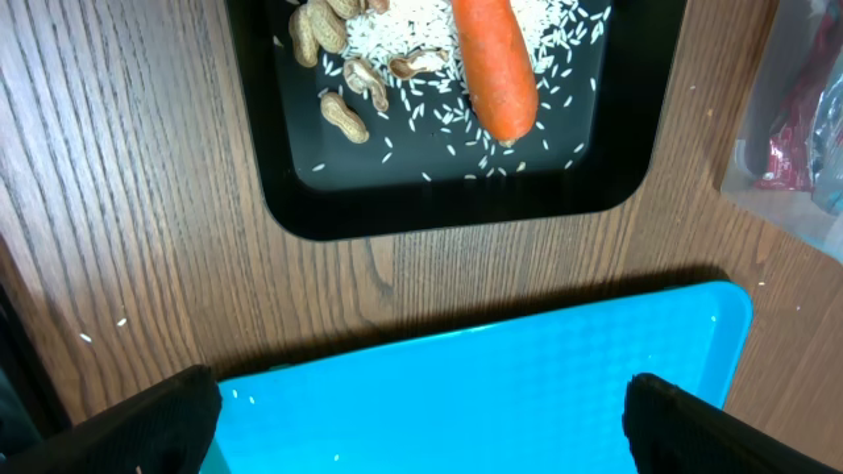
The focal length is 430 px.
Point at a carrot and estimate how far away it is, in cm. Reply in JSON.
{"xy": [495, 57], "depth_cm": 18.6}
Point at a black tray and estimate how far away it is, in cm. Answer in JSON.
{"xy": [378, 203], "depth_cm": 22.7}
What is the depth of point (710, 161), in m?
0.268
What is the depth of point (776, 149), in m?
0.248
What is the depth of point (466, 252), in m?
0.264
